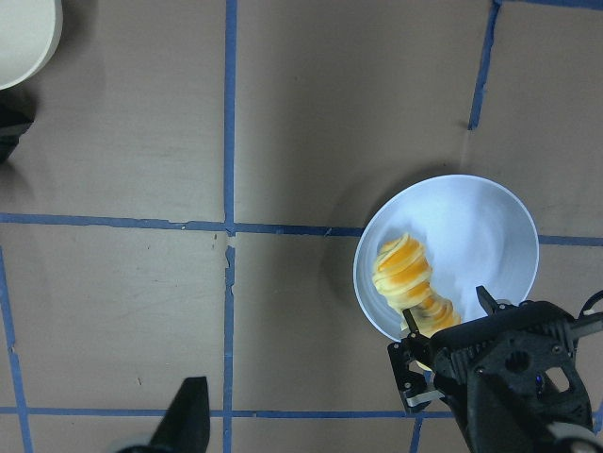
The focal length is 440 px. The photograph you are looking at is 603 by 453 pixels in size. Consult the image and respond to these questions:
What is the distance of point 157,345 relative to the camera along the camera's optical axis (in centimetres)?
50.0

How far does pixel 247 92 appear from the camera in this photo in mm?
421

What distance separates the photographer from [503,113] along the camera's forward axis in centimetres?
44.1

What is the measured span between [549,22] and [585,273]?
11.00 inches

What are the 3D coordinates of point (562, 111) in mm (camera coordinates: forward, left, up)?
(444, -262, 116)

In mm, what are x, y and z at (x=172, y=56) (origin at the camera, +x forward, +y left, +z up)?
(407, 124, 158)

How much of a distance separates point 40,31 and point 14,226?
0.19m

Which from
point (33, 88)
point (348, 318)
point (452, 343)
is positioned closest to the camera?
point (452, 343)

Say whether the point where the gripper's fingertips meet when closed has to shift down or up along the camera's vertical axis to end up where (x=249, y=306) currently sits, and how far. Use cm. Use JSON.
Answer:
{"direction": "down", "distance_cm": 3.2}

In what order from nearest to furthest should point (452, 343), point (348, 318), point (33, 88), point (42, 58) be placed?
point (452, 343) < point (42, 58) < point (33, 88) < point (348, 318)

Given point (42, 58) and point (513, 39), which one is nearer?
point (42, 58)

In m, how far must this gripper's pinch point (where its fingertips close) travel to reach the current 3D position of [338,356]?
0.37

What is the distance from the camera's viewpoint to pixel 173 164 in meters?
0.44

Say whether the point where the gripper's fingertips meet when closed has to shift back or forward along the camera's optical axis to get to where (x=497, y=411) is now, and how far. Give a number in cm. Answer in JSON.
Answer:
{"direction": "back", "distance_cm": 3.2}

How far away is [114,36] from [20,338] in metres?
0.34

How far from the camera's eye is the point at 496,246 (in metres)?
0.48

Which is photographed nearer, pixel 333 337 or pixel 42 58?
pixel 42 58

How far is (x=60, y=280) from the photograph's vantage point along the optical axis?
1.539ft

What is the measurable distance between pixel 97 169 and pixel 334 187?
0.783 ft

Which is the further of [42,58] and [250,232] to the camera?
[250,232]

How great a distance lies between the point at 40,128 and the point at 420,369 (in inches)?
18.75

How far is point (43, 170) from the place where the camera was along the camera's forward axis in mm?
432

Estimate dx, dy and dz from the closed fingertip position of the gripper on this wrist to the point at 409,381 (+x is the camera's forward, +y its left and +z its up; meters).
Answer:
(0.194, -0.072, -0.068)

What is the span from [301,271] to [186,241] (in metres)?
0.13

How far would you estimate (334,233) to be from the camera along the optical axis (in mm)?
471

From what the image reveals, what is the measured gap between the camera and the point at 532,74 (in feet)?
1.41

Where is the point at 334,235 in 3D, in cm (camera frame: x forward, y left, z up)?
(47.1, -3.2, -1.1)
